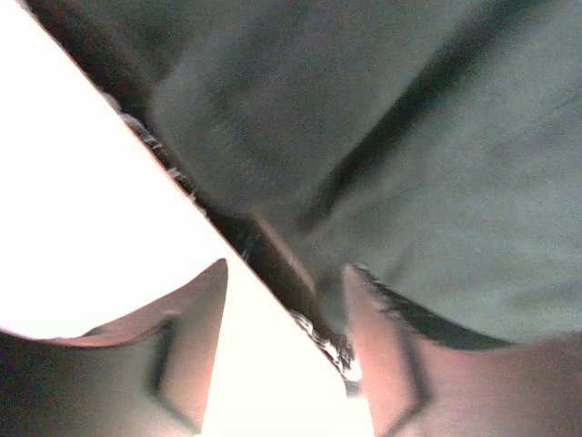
> Assess if pixel column 305, row 353 is at a larger distance from the camera than pixel column 33, row 180. (Y/N)
Y
> Tell me the distance from the viewpoint to pixel column 460, row 228.
approximately 14.5cm
> Estimate the camera's range to pixel column 172, row 215.
approximately 18.2cm
> Estimate the distance from the camera to pixel column 502, row 312.
approximately 16.8cm
> Check: pixel column 380, row 394 nearer than 4.1cm to camera? (Y/N)
N
> Compute the norm of the vector from pixel column 380, row 394 to pixel column 460, row 228.
approximately 8.9cm
